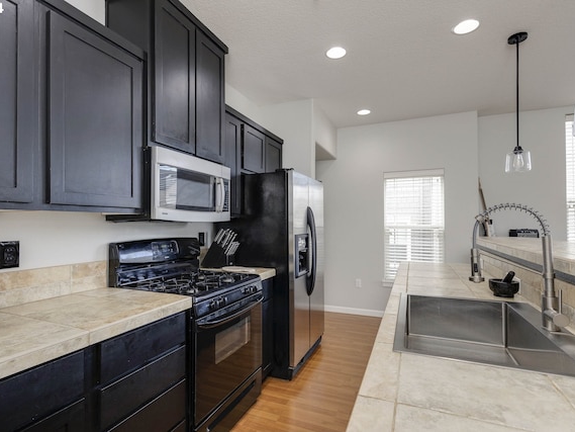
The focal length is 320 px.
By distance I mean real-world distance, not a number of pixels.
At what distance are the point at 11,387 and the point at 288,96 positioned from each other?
328 centimetres

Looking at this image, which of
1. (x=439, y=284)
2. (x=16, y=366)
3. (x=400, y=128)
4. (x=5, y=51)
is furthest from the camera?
(x=400, y=128)

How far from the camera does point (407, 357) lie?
0.95m

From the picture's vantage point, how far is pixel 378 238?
4497 millimetres

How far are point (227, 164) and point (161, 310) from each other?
150 cm

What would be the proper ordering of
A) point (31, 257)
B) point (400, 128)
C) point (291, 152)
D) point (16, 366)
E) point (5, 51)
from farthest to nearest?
point (400, 128) → point (291, 152) → point (31, 257) → point (5, 51) → point (16, 366)

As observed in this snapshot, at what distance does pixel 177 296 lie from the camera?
170 cm

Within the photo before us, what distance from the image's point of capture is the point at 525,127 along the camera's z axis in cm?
411

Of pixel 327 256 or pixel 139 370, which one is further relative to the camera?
pixel 327 256

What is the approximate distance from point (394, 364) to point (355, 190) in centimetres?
388

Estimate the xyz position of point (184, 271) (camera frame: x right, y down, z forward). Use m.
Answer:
(-0.81, 0.44, 2.47)

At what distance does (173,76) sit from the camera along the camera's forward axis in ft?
6.38

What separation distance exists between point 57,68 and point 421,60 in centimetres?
267

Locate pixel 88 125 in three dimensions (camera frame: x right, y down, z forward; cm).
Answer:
(-94, -42, 147)

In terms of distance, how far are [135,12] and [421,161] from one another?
3.68 metres

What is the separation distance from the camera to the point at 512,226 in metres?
4.15

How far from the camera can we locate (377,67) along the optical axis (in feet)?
9.45

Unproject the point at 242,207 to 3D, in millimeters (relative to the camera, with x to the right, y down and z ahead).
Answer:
(-417, -74, 2886)

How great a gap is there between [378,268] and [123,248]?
3444mm

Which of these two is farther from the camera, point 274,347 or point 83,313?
point 274,347

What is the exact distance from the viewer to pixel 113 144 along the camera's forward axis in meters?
1.59

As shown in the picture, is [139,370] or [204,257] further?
[204,257]

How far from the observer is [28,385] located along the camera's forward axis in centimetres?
97
